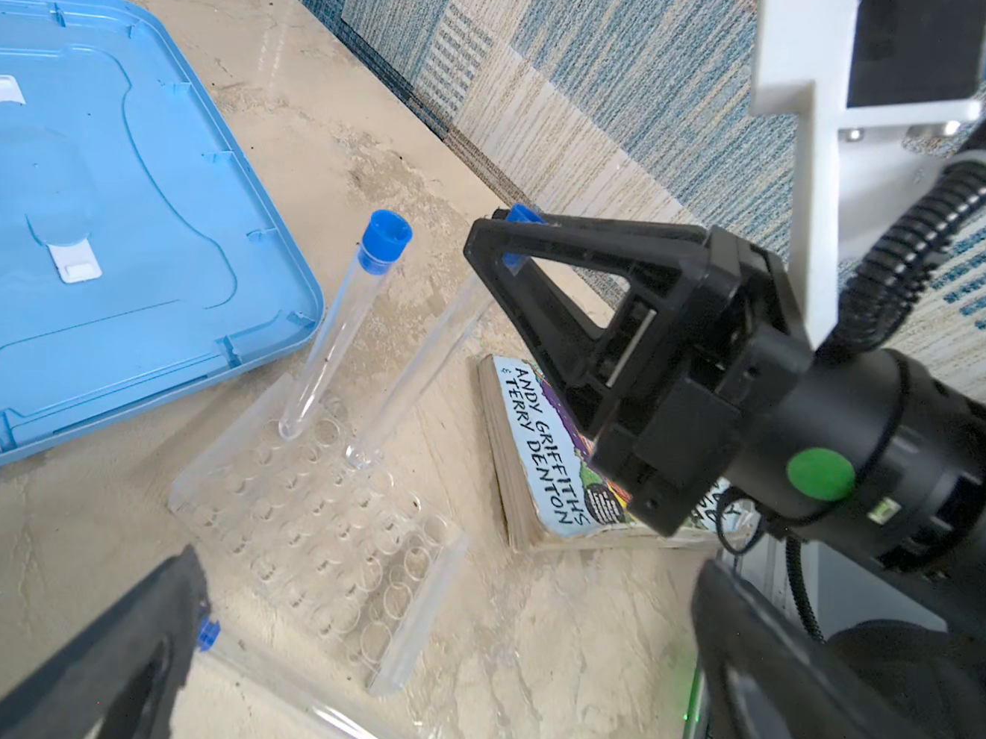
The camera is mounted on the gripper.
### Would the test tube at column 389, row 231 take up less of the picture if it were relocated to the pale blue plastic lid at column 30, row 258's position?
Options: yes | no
yes

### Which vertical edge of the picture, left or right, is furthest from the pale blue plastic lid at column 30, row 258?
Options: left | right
right

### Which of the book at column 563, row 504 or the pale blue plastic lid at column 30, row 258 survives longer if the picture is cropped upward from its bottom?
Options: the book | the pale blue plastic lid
the pale blue plastic lid

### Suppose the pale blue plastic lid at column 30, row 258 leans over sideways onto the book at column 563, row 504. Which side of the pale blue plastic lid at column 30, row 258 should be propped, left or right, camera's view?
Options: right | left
right

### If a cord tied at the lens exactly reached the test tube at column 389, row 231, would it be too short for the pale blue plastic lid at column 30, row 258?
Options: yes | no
yes

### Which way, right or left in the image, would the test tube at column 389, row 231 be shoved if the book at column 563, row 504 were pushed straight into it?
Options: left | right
left

